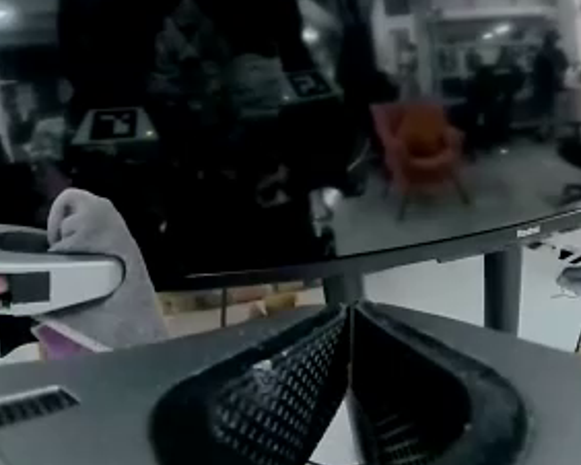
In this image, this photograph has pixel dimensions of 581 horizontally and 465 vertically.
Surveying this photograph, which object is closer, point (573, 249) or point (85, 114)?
point (85, 114)

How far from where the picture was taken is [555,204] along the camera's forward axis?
195mm

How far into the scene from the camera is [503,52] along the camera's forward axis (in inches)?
6.27

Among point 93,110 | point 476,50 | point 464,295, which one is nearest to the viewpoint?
point 476,50

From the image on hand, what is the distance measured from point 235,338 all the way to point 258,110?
154 millimetres

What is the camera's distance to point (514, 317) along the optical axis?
1.223ft

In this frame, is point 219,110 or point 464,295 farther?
point 464,295

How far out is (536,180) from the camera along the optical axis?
0.190 metres

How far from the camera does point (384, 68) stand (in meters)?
0.177

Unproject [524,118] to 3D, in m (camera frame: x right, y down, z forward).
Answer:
(0.168, -0.076, 0.174)

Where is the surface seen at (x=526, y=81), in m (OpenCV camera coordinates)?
(0.168, -0.102, 0.164)

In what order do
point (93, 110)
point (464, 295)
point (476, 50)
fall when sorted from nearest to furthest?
1. point (476, 50)
2. point (93, 110)
3. point (464, 295)

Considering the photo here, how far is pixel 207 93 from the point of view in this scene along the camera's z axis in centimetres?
19.9

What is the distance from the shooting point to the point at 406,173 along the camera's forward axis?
0.202 m

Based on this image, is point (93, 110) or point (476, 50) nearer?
point (476, 50)

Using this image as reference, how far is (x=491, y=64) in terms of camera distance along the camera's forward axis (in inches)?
6.47

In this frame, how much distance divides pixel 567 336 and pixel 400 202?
0.699 meters

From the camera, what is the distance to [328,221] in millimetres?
223

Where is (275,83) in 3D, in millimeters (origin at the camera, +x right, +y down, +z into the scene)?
(-13, -97, 191)

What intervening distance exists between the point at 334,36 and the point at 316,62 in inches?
0.87

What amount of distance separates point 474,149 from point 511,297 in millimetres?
282

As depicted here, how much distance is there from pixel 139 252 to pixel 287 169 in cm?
12.2

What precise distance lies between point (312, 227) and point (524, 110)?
0.179m
